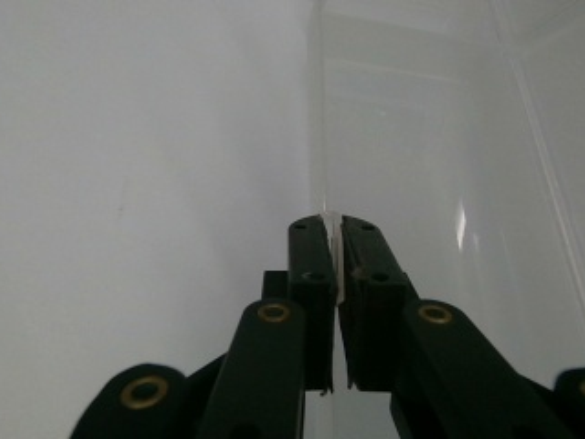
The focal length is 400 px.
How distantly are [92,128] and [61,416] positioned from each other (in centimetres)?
10.6

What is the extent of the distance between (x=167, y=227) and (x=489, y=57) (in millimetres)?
188

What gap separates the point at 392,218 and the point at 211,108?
9.1cm

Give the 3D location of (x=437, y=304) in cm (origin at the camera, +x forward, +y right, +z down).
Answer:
(7.1, 2.6, 1.5)

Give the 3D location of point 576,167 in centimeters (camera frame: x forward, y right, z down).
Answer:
(18.9, 13.5, -2.5)

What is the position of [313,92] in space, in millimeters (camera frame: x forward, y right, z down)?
(185, 10, -59)

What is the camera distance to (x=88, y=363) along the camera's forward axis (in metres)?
0.129

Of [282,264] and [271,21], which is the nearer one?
[282,264]

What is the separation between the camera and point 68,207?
0.148 metres

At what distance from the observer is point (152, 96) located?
6.75 inches

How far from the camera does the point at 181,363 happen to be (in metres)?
0.133

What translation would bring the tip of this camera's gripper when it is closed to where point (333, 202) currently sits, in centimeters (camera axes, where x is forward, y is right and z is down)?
(5.3, 0.9, -1.4)

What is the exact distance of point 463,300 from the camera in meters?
0.157

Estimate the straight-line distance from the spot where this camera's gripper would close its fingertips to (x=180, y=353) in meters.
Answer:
0.064

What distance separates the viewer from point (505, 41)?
0.219 metres

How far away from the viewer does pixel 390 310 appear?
7.3 cm

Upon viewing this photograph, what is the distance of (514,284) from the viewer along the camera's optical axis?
166mm

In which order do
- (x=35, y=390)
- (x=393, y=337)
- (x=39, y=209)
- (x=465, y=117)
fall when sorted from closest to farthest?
(x=393, y=337)
(x=35, y=390)
(x=39, y=209)
(x=465, y=117)

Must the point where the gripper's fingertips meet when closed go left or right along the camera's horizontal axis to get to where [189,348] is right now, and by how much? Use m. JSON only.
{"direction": "left", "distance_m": 0.043}

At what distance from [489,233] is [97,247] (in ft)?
0.519

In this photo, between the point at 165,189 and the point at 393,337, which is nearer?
the point at 393,337

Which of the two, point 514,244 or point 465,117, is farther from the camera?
point 465,117

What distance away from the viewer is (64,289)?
13.6 cm

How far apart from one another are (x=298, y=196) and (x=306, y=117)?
0.040 meters

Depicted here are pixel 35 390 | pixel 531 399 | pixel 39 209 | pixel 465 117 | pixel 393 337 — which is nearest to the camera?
pixel 531 399

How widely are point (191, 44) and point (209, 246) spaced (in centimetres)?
10.0

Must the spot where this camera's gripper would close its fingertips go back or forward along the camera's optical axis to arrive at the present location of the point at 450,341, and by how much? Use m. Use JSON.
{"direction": "back", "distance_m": 0.050}
